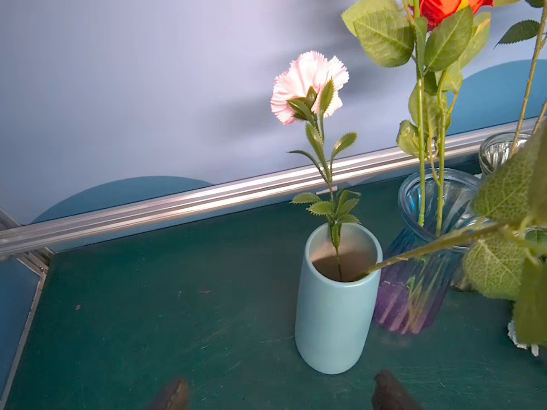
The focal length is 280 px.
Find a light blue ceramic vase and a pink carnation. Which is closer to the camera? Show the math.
Light blue ceramic vase: pixel (337, 293), depth ≈ 27.7 cm
Pink carnation: pixel (307, 84), depth ≈ 25.1 cm
Depths: 25.1 < 27.7
Answer: pink carnation
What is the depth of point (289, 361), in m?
0.400
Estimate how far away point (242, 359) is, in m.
0.406
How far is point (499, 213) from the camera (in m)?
0.131
